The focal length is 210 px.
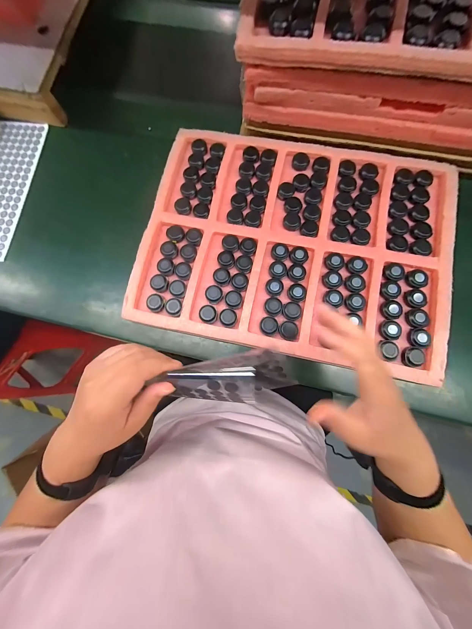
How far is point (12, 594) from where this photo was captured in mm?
147

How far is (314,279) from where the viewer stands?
1.143 ft

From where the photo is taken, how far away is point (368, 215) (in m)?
0.363

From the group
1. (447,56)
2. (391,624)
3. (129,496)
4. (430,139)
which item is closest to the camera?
(391,624)

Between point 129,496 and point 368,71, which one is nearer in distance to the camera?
point 129,496

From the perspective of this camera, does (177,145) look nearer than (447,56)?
No

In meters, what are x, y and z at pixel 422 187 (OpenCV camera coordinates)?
(0.320, -0.219, 0.368)

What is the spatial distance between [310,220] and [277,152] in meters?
0.144

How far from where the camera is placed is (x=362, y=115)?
333mm

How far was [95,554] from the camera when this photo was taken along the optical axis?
17.0 cm

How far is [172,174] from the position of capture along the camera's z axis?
0.390 metres

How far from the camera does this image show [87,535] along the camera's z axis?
7.22 inches

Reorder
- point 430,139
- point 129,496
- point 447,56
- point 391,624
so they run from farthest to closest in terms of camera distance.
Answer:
point 430,139
point 447,56
point 129,496
point 391,624

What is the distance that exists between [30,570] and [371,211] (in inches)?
22.53

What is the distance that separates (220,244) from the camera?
37.2 centimetres

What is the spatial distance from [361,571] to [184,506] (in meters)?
0.150

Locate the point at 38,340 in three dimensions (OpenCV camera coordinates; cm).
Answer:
(-68.9, 9.1, 74.6)

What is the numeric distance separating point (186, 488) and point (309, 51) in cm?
53.4

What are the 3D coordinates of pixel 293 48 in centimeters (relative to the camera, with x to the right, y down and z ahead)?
(7.4, -34.1, 27.4)

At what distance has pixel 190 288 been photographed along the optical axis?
0.355 metres

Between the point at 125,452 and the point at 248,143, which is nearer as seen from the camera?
the point at 125,452

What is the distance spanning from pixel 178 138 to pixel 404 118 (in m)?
0.371

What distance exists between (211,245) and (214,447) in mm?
302
